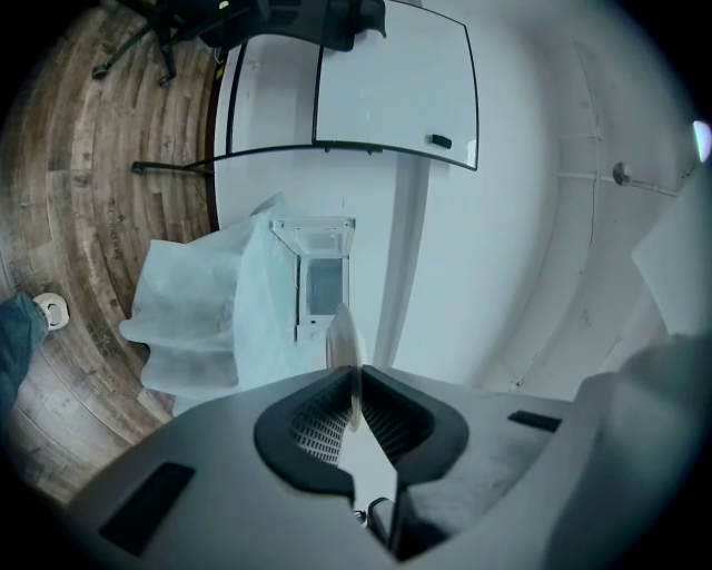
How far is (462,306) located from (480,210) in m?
0.819

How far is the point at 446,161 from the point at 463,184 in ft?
0.936

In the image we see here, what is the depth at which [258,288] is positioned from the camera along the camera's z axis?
0.406 m

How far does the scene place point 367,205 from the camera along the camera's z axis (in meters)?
1.076

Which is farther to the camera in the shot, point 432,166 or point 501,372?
point 501,372

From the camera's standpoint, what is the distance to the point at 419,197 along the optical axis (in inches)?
40.01

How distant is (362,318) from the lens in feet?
4.819

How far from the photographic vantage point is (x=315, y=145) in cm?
65.7

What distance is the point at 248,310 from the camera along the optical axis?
0.353 m

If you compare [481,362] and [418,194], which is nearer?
[418,194]

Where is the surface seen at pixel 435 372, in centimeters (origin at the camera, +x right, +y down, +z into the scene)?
(93.5, 104.1, 175.1)

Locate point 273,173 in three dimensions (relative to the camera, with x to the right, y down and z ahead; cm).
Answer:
(-54.3, -72.8, 91.1)

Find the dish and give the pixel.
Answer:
(345, 335)

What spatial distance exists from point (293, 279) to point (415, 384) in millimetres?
743

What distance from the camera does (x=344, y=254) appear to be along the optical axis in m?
0.805

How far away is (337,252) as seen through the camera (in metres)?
0.790

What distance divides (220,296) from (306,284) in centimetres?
52.1

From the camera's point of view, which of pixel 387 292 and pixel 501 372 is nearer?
pixel 387 292
